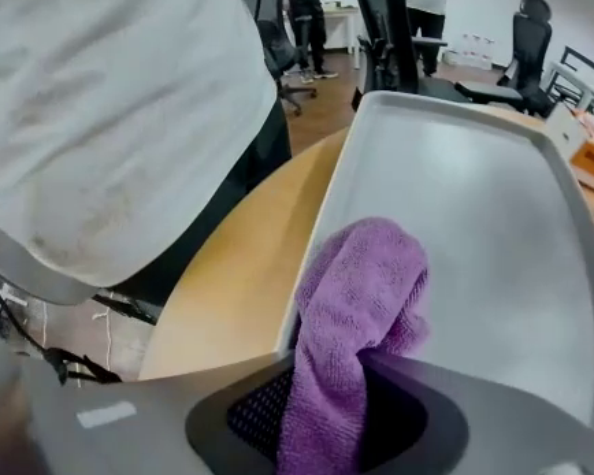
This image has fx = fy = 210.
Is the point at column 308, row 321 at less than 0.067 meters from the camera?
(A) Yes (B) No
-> (B)
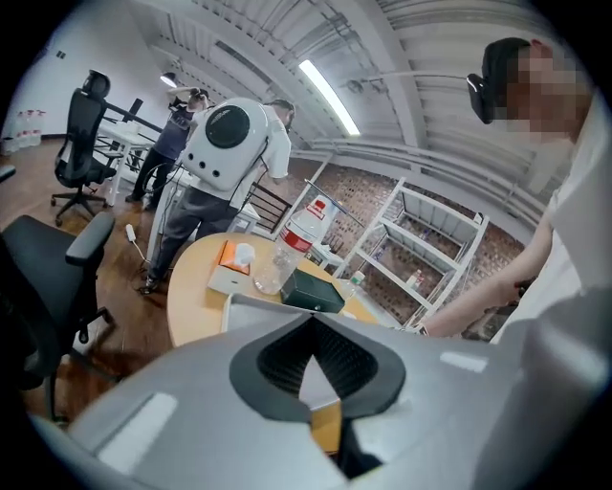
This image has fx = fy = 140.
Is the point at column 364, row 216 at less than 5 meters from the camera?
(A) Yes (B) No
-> (A)
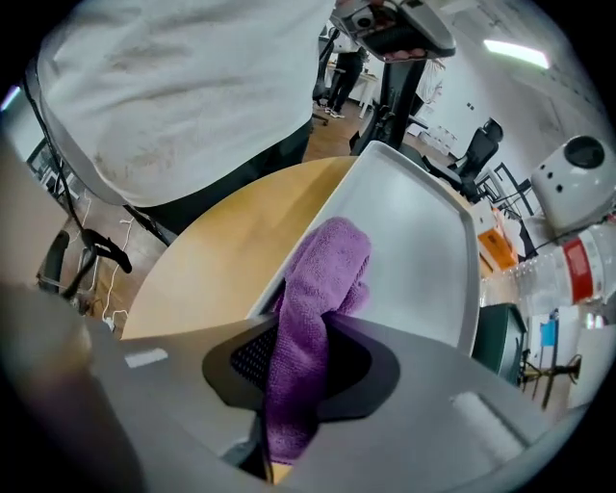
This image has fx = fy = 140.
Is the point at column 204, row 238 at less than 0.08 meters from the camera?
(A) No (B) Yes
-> (A)
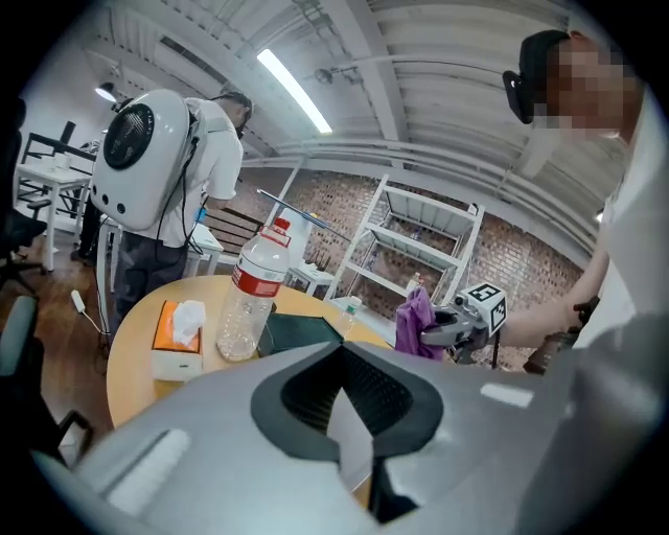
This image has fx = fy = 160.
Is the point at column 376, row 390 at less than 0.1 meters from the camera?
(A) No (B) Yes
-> (B)
